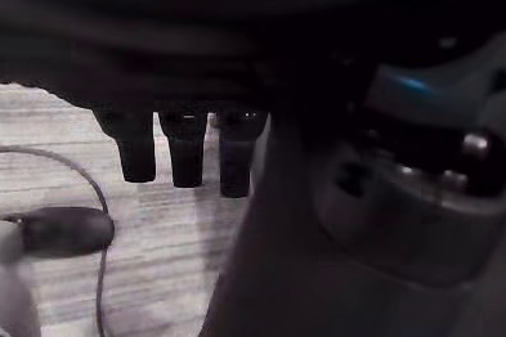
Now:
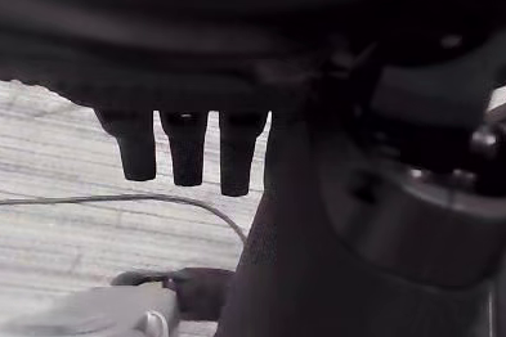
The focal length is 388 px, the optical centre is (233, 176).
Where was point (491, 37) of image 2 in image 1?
on the gripper
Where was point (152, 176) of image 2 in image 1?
moved
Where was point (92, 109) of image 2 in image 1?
moved
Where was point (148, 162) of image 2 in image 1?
on the gripper
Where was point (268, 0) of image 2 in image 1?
on the gripper
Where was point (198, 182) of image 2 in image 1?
on the gripper
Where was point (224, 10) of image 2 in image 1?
on the gripper
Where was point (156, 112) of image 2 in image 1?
on the gripper
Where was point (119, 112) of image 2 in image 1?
on the gripper
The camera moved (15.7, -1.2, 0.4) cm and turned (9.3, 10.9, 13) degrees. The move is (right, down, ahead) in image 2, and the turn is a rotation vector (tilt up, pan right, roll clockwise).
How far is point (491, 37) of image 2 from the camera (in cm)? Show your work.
In image 1: it moves with the camera, so can't triangulate
Depth by eye ≈ 5.6 cm
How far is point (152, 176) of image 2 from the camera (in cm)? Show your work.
In image 1: it moved, so can't triangulate
Depth by eye ≈ 6.4 cm
